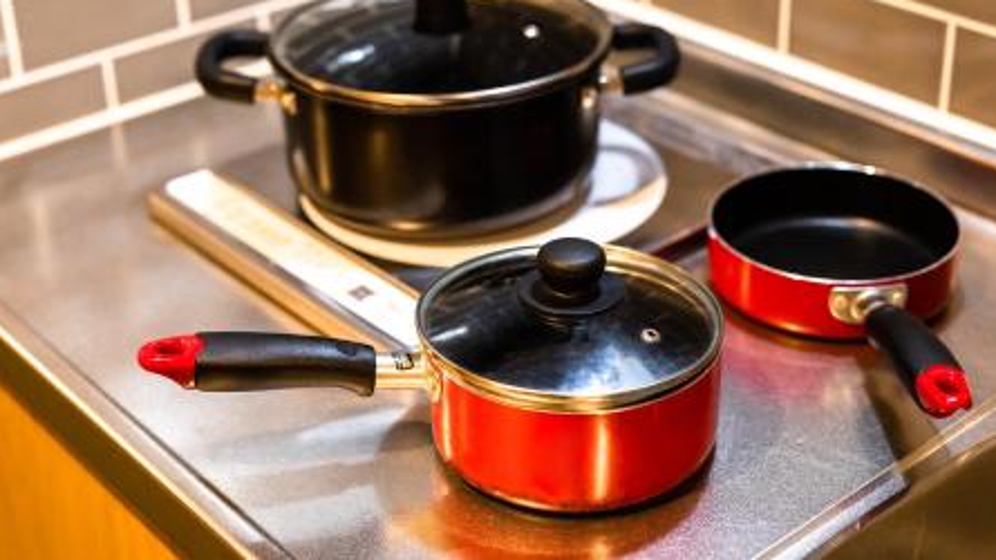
Is the gap between the camera and the black cooking pot smaller than 8ft? True or false?

True

Tell me how far it is between the stainless steel pot lid located at (442, 36) and the small red frying pan located at (844, 265).

Roughly 0.9ft

Kindly provide the distance between the black cooking pot located at (439, 99) and the red saucepan located at (524, 370).

Roughly 0.7ft

how much behind the red saucepan located at (524, 370) is the surface at (587, 86)

Roughly 0.7ft

What depth would a depth sensor at the camera report for the stainless steel pot lid located at (442, 36)?

Roughly 5.2ft

distance from camera to the small red frying pan?

Roughly 5.1ft

Q: distance between the red saucepan glass lid located at (571, 323) and the surface at (912, 357)?

Roughly 0.6ft

